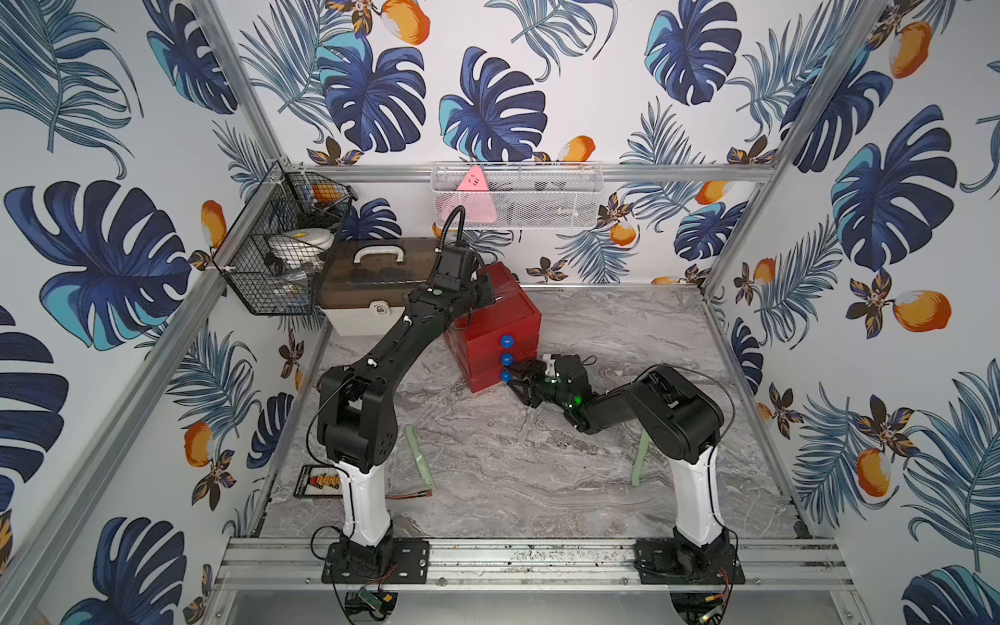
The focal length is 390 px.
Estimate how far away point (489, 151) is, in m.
0.929
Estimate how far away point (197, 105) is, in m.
0.712
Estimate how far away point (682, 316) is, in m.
1.177
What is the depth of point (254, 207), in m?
0.840
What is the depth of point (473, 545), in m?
0.788
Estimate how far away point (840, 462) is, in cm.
77.3
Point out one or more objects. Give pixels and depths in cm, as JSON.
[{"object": "red middle drawer blue knob", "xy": [512, 354], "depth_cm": 92.7}, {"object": "red top drawer blue knob", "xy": [510, 337], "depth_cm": 87.1}, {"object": "aluminium front rail", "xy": [241, 564], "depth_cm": 77.1}, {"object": "brown lid white storage box", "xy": [366, 287], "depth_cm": 98.9}, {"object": "red black cable", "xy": [427, 492], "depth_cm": 84.9}, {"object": "pink triangle sign", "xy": [475, 182], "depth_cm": 90.1}]
